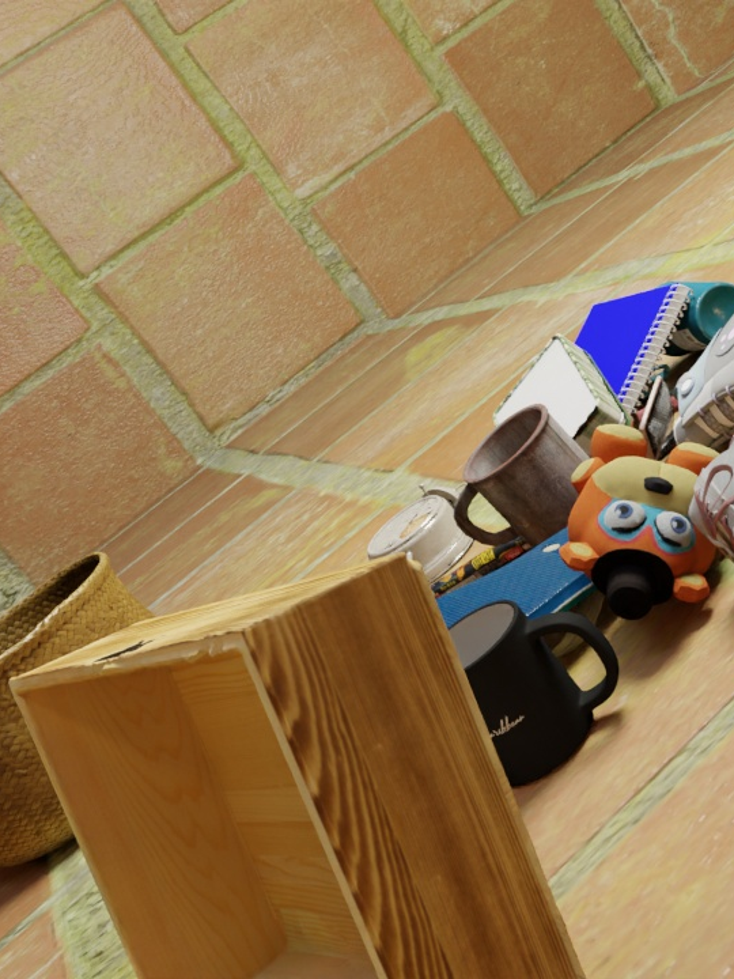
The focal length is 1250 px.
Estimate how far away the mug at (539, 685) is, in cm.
77.3
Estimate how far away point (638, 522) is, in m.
0.81
